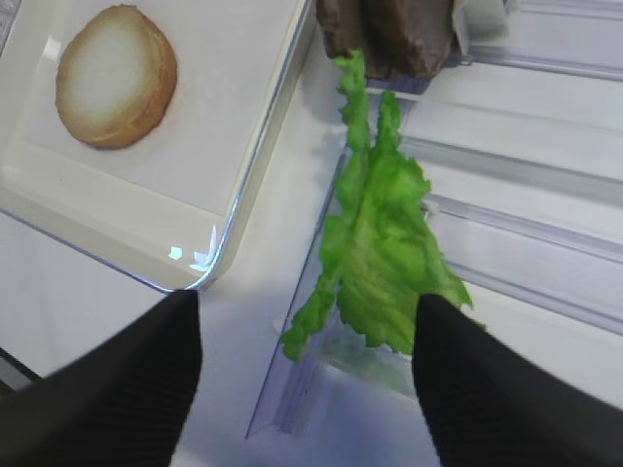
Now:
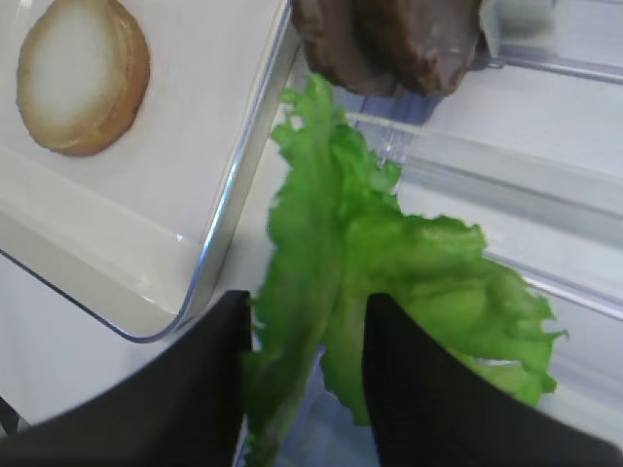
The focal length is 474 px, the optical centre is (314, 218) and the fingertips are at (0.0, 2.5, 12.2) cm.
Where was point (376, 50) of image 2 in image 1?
[377, 41]
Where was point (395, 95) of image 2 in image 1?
[390, 79]
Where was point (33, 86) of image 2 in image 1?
[72, 90]
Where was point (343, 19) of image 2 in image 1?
[354, 16]
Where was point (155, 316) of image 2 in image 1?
[183, 277]
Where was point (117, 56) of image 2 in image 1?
[151, 62]
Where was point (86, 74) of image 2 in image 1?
[122, 78]
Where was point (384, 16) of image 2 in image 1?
[385, 10]
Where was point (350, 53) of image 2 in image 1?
[359, 41]
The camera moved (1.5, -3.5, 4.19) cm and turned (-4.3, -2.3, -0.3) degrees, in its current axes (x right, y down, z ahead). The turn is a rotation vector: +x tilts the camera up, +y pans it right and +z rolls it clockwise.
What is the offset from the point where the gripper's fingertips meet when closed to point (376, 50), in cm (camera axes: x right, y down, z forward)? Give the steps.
Same point in image 1: (377, 41)
Lens distortion: small
Corrected for the turn = (377, 41) rotated by (4.3, 2.3, 0.3) degrees = (400, -2)
Parallax in y = -2 - 50 = -52 px
Pixels from centre = -2 - 218 = -220 px
Depth = (focal length * move down - pixels from centre * move ahead) / parallax = (474 * (-3.5) - (-220) * 4.19) / (-52) = (-1659 - (-921.8)) / (-52) = -737.2 / (-52) = 14.2 cm
Right of the camera = (x - centre x) * depth / focal length = (376 - 314) * 14.2 / 474 = 1.9 cm
Down from the camera = (y - centre y) * depth / focal length = (50 - 218) * 14.2 / 474 = -5.0 cm
Offset = (right, down, depth) - fingertips = (1.9, -5.0, 14.2) - (0.0, 2.5, 12.2) = (1.9, -7.5, 2.0) cm
Is that point where the fingertips would close? no
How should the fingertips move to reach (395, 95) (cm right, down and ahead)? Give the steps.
Same point in image 1: (390, 79)
Lens distortion: small
Corrected for the turn = (390, 79) rotated by (4.3, 2.3, 0.3) degrees = (413, 39)
Parallax in y = 39 - 95 = -56 px
Pixels from centre = 39 - 218 = -179 px
Depth = (focal length * move down - pixels from centre * move ahead) / parallax = (474 * (-3.5) - (-179) * 4.19) / (-56) = (-1659 - (-750.01)) / (-56) = -908.99 / (-56) = 16.2 cm
Right of the camera = (x - centre x) * depth / focal length = (395 - 314) * 16.2 / 474 = 2.8 cm
Down from the camera = (y - centre y) * depth / focal length = (95 - 218) * 16.2 / 474 = -4.2 cm
Offset = (right, down, depth) - fingertips = (2.8, -4.2, 16.2) - (0.0, 2.5, 12.2) = (2.8, -6.7, 4.0) cm
Is that point where the fingertips would close? no
